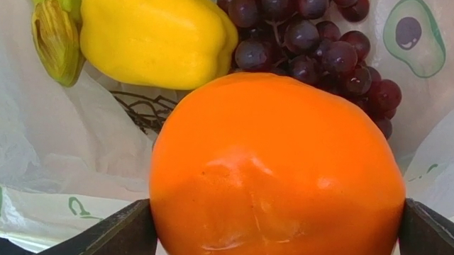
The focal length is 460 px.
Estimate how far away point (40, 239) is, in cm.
16.5
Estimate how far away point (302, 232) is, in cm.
12.3
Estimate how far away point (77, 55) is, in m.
0.274
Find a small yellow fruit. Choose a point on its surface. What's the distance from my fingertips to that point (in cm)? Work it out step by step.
Where the fingertips would meet: at (273, 207), depth ≈ 14.9 cm
Small yellow fruit: at (152, 27), depth ≈ 26.1 cm
Ahead = object depth − fingertip depth = 26.1 − 14.9 = 11.2 cm
Right of the fingertips ≈ -7.0 cm
Down from the fingertips ≈ -9.0 cm
Total distance = √(ahead² + right² + down²) = √(11.2² + (-7.0)² + (-9.0)²) = 16.0 cm
